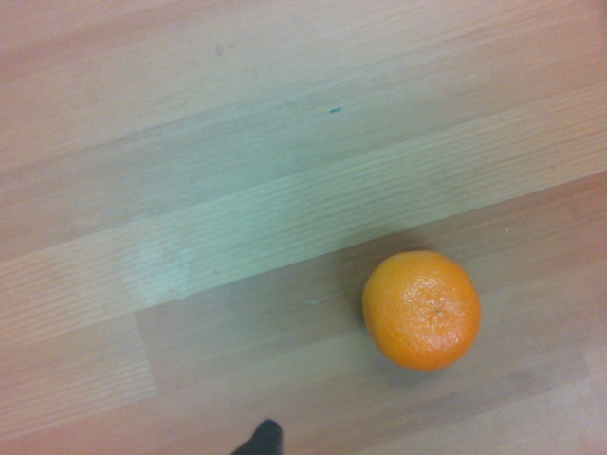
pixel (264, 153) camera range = 26.5 centimeters
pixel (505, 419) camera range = 27.0 centimeters
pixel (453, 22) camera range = 26.8 centimeters
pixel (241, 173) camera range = 26.5 centimeters
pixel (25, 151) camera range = 26.2 centimeters
